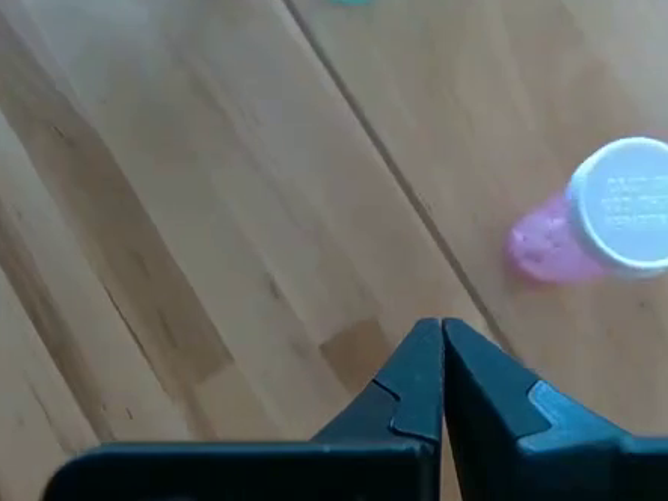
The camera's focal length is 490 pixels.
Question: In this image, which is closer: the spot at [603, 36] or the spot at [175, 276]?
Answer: spot at [603, 36]

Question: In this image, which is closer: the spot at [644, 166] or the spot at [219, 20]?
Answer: spot at [644, 166]

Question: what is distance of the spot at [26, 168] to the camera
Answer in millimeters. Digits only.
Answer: 321

